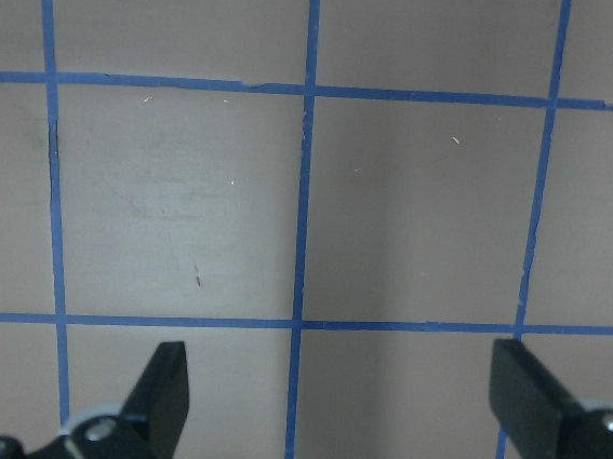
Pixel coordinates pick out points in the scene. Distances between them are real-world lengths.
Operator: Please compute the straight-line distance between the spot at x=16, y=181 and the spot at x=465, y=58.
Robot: 447 millimetres.
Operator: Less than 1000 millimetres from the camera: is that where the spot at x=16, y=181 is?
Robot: Yes.
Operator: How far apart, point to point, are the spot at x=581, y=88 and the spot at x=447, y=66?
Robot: 138 millimetres.
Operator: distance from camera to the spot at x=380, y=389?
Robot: 556 millimetres.
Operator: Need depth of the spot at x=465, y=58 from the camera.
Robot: 486 millimetres.
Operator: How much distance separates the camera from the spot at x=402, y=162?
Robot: 504 millimetres.
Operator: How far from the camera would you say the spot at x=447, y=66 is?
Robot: 487 millimetres.
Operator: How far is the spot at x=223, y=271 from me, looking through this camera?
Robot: 516 millimetres.
